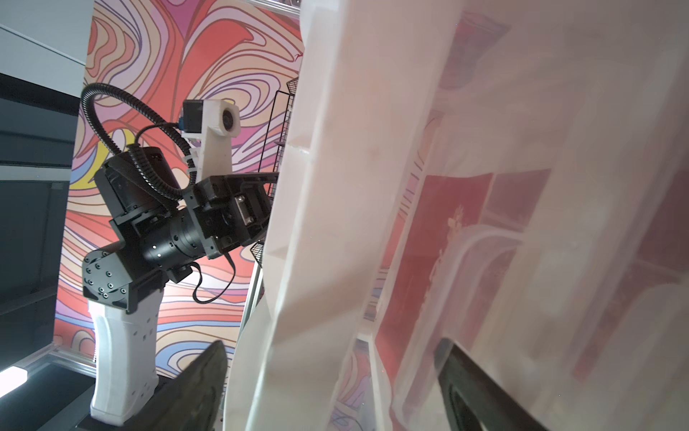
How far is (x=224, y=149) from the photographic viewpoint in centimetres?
26.7

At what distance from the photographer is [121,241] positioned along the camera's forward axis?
27.4cm

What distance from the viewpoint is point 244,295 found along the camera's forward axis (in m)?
0.680

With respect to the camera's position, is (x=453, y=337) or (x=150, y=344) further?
(x=150, y=344)

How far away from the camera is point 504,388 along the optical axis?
13.8cm

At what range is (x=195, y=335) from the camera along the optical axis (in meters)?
0.696

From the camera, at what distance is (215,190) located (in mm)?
227

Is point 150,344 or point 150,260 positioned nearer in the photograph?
point 150,260

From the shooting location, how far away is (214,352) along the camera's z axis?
3.23 inches

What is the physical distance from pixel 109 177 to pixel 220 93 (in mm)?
448

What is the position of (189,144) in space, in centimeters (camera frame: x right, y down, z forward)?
(-15.2, -6.9, 25.6)

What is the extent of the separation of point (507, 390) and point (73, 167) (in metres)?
0.967

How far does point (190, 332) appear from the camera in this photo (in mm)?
695

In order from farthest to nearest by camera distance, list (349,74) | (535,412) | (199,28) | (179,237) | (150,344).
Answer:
(199,28) → (150,344) → (179,237) → (535,412) → (349,74)

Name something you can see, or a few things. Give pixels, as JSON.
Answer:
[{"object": "red postcards", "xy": [429, 261]}, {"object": "clear drawer", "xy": [496, 239]}]

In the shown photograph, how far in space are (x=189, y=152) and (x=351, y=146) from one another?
0.258 meters

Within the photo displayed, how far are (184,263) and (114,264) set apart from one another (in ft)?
0.221

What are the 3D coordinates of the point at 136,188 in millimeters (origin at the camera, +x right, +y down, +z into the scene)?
(-209, -26, 257)
